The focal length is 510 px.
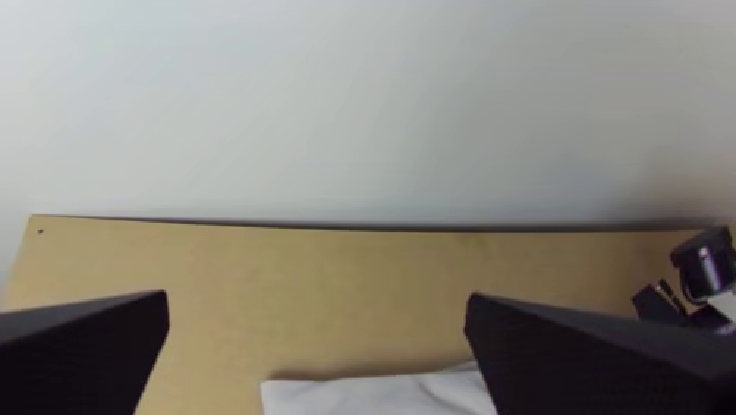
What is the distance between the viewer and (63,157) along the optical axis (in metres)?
0.523

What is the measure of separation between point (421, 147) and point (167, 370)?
0.385 meters

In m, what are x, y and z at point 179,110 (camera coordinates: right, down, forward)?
(-0.198, -0.102, 0.503)

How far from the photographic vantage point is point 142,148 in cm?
53.5

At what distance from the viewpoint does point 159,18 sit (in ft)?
1.370

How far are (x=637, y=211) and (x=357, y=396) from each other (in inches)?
22.82

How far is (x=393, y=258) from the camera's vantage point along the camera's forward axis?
64.6 centimetres

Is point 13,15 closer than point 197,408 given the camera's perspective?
Yes

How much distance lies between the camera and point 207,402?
48.2 centimetres

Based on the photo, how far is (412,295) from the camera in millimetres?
614

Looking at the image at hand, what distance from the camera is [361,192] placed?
64.8cm

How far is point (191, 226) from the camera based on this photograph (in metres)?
0.616

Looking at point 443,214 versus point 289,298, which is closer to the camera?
point 289,298

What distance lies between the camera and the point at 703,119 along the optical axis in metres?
0.638

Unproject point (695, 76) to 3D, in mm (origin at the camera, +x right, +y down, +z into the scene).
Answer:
(454, -167, 571)

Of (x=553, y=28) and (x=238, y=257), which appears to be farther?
(x=238, y=257)

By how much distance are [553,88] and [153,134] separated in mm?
461

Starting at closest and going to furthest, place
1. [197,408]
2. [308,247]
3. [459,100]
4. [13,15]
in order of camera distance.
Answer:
[13,15]
[197,408]
[459,100]
[308,247]

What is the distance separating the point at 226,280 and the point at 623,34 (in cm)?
54.6

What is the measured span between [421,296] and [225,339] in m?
0.240

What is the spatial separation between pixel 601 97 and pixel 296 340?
468 millimetres

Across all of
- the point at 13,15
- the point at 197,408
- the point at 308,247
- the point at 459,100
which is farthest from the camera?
the point at 308,247

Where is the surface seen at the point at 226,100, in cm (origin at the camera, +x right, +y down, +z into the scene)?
(-14.6, -11.1, 50.5)
